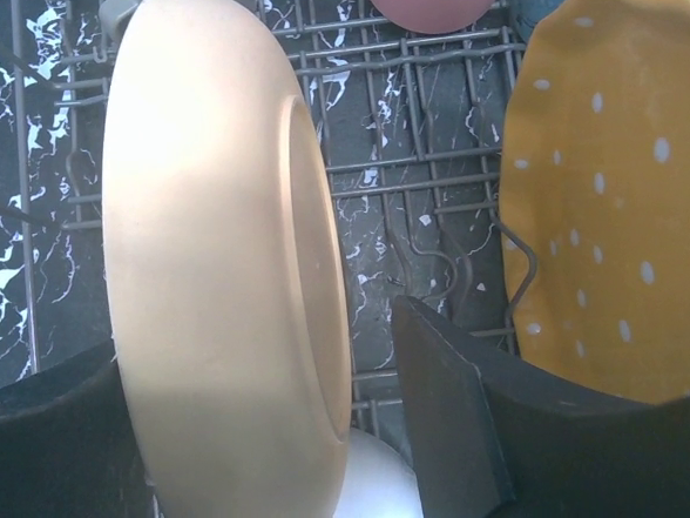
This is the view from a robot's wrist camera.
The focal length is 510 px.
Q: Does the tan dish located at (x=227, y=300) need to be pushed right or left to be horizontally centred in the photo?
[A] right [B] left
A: [A]
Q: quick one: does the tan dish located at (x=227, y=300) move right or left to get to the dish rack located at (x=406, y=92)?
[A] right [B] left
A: [A]
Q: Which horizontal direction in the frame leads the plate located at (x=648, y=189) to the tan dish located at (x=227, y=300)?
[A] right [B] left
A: [B]
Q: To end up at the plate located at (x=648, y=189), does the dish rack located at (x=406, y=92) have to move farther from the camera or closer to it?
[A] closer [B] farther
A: [A]
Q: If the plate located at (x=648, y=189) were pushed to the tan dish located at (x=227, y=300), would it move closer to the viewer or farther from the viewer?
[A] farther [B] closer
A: [B]
